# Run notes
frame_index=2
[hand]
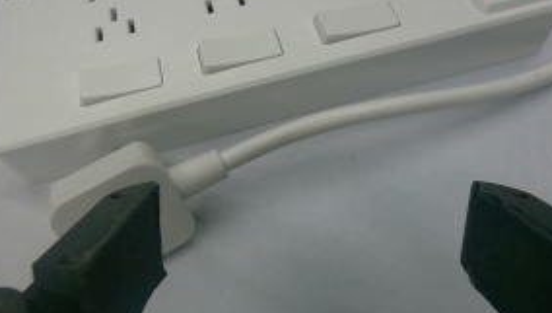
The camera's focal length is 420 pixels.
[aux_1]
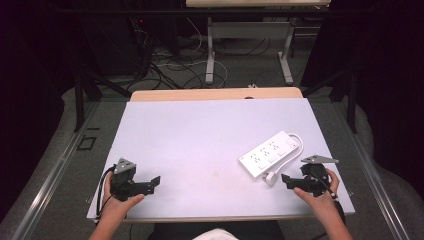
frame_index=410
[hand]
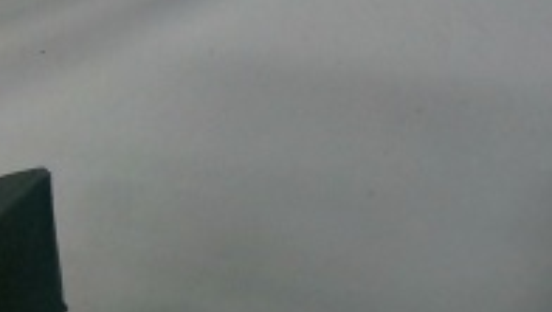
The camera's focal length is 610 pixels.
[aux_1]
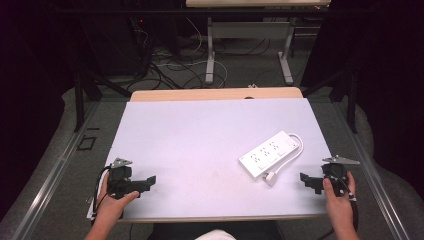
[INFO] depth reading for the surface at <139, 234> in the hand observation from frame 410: 4.7 inches
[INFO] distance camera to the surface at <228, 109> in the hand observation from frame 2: 6.1 inches
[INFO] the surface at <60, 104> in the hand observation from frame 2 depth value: 5.9 inches
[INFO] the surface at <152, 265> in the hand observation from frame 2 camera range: 3.5 inches
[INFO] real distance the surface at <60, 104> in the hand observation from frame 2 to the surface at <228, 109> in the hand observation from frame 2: 2.3 inches
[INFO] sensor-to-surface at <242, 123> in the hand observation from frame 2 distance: 6.4 inches
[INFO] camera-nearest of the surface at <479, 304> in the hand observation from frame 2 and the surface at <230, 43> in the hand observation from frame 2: The surface at <479, 304> in the hand observation from frame 2
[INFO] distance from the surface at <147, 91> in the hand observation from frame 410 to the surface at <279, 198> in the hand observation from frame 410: 1.5 inches
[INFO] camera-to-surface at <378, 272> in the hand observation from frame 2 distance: 5.4 inches
